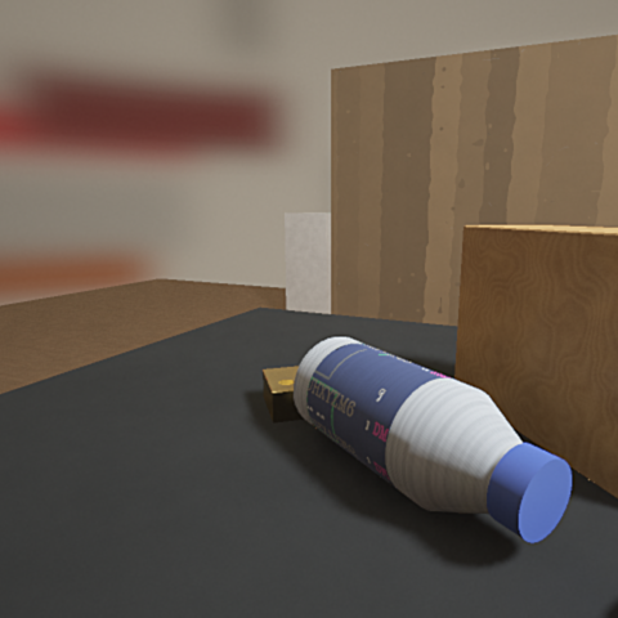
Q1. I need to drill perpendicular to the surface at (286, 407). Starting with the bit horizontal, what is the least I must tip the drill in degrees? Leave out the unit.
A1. 0

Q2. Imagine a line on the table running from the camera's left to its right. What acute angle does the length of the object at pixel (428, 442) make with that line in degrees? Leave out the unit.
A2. 60

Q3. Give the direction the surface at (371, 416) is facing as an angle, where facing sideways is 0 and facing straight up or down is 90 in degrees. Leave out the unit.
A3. 24

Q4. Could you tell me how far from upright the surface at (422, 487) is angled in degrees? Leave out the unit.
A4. 14

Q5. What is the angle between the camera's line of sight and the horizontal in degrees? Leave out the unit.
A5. 12

